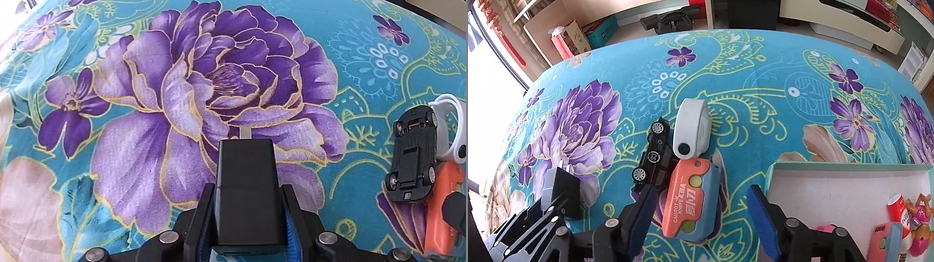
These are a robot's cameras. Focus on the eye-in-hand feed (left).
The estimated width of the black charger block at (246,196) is 1 in.
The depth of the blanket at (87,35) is 8 in.
